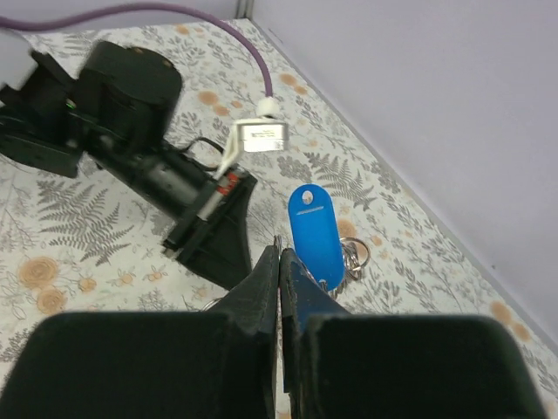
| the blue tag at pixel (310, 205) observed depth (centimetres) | 15 |
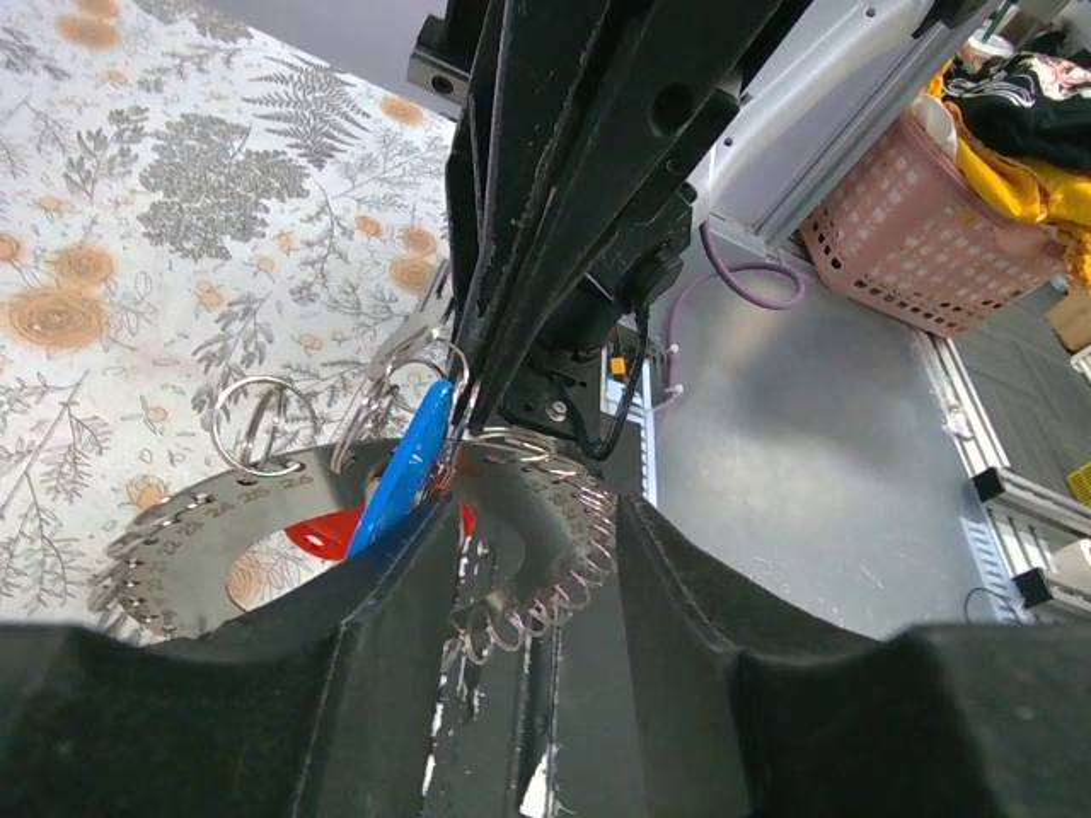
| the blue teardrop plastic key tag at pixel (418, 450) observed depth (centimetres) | 13 |
